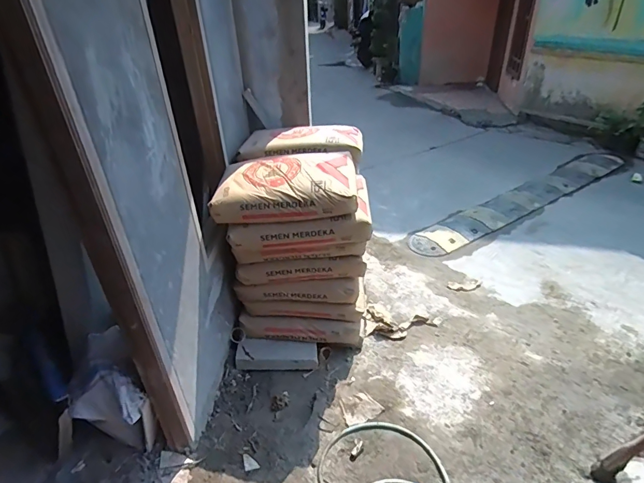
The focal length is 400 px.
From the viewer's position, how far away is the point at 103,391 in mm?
1383

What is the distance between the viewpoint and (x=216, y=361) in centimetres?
179.3

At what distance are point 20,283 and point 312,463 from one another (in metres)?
1.442

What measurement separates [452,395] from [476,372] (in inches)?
10.13

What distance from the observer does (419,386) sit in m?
1.860

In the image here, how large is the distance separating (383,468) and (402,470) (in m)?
0.071

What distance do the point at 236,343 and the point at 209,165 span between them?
883mm

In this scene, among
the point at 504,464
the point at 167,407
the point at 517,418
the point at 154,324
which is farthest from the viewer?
the point at 517,418

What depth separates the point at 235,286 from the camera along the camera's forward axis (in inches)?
75.24

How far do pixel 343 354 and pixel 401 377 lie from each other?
0.299 m

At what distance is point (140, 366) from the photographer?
4.280ft

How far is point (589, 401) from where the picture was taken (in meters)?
1.971

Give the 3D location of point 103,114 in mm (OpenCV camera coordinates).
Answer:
(-516, -298, 919)

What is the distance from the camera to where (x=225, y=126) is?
188.1 centimetres

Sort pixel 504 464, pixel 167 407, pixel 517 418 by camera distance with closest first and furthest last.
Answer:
pixel 167 407 → pixel 504 464 → pixel 517 418

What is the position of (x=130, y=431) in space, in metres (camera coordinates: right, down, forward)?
(-0.696, 0.688, 1.420)

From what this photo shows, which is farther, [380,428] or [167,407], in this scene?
[380,428]

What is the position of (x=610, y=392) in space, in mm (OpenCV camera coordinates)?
(1368, 719, 2021)

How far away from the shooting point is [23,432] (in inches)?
64.20

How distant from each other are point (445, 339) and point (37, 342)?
1.985 meters

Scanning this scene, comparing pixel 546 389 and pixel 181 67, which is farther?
pixel 546 389

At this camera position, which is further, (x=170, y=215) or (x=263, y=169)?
(x=263, y=169)

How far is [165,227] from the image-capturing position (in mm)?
1262
